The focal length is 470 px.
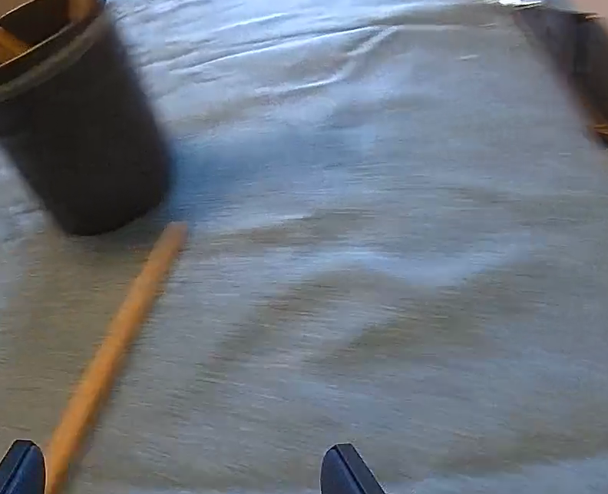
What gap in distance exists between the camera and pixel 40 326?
0.18m

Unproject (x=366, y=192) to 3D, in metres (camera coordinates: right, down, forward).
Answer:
(0.028, -0.024, 0.208)

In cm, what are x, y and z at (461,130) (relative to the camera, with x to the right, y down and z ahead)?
(8.3, -6.0, 23.0)

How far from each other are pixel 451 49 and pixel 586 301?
0.620 ft

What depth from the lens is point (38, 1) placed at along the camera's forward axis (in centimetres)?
17.8

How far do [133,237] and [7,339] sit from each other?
2.99 inches

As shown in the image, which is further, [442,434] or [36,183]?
[36,183]

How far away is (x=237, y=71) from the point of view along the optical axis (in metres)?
0.29

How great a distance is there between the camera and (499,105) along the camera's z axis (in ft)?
0.79

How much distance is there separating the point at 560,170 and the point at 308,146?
0.13 metres

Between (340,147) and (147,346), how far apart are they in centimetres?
13.1

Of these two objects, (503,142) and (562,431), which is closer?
(562,431)

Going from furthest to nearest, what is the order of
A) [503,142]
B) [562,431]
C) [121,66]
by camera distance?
[503,142]
[121,66]
[562,431]

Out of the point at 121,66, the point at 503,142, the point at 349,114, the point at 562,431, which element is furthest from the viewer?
the point at 349,114

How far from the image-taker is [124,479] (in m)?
0.14

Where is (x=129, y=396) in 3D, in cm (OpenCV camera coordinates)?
(-6.2, 5.4, 15.6)

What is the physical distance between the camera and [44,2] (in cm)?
17.9

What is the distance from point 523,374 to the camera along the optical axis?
14.9cm

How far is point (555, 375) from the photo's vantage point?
14.7 cm

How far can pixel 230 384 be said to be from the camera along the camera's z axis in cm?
15.6

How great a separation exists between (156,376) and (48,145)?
102 millimetres

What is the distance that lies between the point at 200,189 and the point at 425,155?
10.9 cm

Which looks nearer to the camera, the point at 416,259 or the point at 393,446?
the point at 393,446
